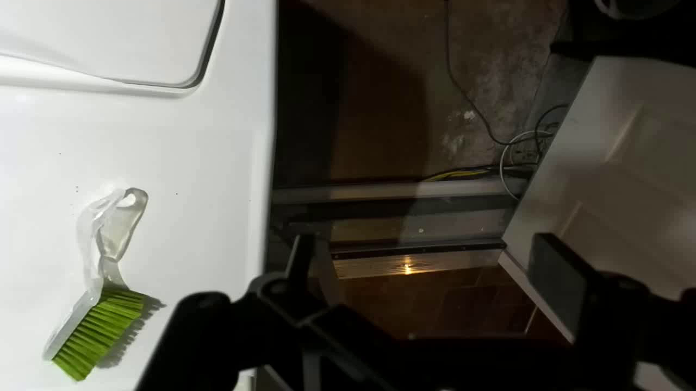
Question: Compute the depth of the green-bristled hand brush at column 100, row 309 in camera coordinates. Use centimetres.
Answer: The camera is 48.9 cm from the green-bristled hand brush at column 100, row 309.

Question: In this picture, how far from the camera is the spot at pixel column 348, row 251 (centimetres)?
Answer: Roughly 171.4 cm.

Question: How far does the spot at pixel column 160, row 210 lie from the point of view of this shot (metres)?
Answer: Looks like 0.452 m.

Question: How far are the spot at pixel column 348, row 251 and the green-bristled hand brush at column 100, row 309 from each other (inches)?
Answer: Close to 49.8 in.

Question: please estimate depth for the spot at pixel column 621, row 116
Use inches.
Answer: I'd estimate 32.9 in.

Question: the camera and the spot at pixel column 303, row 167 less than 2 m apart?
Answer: Yes

